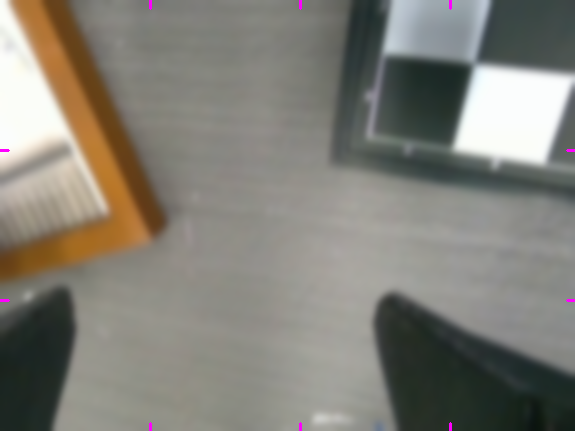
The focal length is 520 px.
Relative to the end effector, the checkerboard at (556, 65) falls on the right.
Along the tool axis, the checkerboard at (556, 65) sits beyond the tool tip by 90 mm.
